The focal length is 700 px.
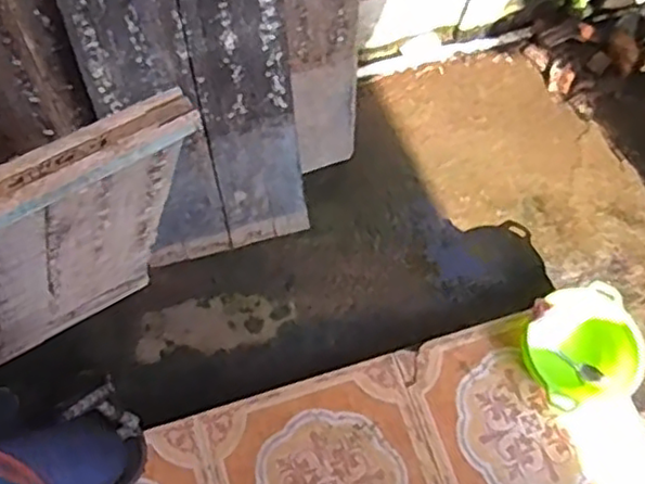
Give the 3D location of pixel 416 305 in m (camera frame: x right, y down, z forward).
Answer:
(0.197, 0.132, 1.520)

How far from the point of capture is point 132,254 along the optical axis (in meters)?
1.058

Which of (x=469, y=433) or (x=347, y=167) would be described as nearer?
(x=469, y=433)

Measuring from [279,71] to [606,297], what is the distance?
2.551ft

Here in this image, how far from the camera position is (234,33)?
1146mm

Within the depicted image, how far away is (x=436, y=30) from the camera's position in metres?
1.701

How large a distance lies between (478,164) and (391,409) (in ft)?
2.013

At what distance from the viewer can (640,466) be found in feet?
4.658

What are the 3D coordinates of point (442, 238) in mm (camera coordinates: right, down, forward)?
(264, -11, 1587)

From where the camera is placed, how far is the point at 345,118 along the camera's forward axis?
5.041ft

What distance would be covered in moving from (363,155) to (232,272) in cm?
41.2

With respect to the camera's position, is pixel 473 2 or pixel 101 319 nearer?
pixel 101 319

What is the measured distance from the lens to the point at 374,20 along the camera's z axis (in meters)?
1.618

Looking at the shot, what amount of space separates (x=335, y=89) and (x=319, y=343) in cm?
52.6

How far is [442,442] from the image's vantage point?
4.570ft

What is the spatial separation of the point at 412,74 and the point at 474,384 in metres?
0.760

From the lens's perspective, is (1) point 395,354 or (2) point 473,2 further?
(2) point 473,2

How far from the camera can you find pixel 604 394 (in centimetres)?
141.5

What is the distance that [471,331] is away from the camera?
4.849ft

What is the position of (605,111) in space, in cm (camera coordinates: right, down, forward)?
(67.6, -31.7, 172.7)

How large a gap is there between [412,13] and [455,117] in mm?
271
